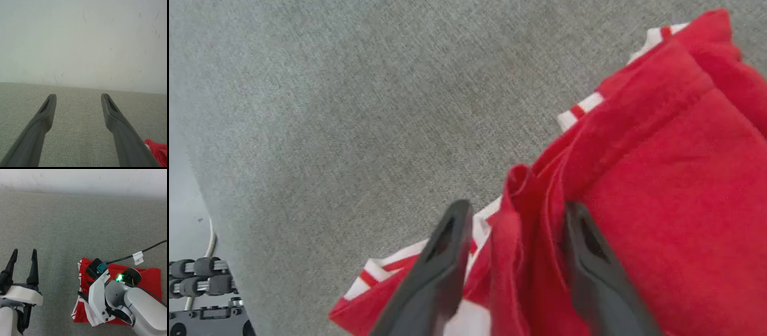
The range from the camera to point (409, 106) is 16.3 cm.
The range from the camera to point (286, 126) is 19.3 cm.
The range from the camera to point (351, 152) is 17.3 cm.
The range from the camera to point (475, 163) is 14.6 cm.
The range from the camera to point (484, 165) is 14.5 cm.
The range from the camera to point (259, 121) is 20.2 cm.
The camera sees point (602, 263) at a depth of 8.2 cm.
